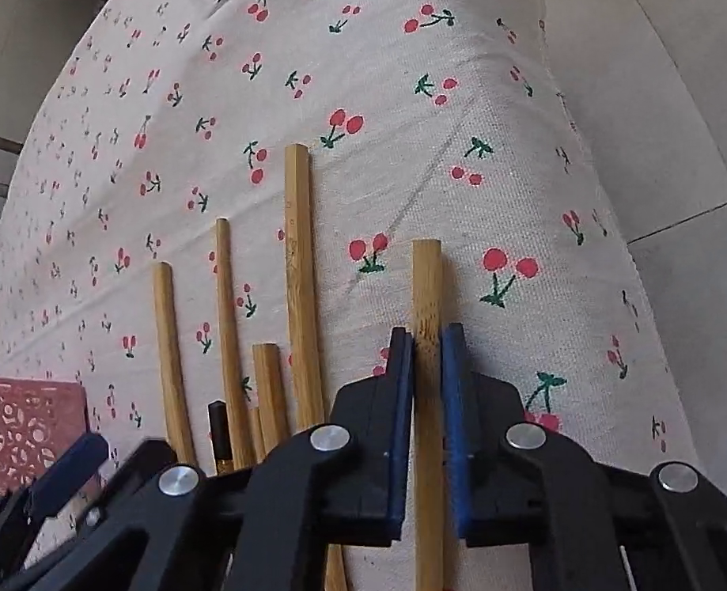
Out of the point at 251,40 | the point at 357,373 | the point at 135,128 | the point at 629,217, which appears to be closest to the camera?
the point at 357,373

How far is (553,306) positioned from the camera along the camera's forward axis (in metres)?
0.11

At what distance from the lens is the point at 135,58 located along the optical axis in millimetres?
257

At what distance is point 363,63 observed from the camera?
154mm

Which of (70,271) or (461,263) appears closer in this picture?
(461,263)

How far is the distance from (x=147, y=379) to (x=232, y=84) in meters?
0.14

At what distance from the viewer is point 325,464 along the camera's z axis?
0.08 meters

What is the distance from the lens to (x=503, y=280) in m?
0.12

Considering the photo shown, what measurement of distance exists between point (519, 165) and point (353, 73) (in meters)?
0.07

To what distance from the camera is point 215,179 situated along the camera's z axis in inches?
7.60

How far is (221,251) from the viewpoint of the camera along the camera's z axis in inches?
7.19

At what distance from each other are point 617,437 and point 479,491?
5.5cm

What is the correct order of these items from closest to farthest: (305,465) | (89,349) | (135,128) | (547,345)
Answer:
(305,465) → (547,345) → (135,128) → (89,349)

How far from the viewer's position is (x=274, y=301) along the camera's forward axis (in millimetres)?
166

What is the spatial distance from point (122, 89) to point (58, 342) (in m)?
0.18

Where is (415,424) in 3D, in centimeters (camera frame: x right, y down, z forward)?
(1.3, 3.4, 12.5)

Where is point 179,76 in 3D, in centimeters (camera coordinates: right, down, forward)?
(-9.4, -10.3, 21.0)

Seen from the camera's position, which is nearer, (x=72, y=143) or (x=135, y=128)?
(x=135, y=128)

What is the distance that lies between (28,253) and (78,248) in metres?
0.12

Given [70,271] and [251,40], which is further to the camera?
[70,271]

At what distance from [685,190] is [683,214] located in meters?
0.02

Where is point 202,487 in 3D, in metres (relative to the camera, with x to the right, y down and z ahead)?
(-0.027, 0.031, 0.072)

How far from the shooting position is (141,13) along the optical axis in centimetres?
26.8
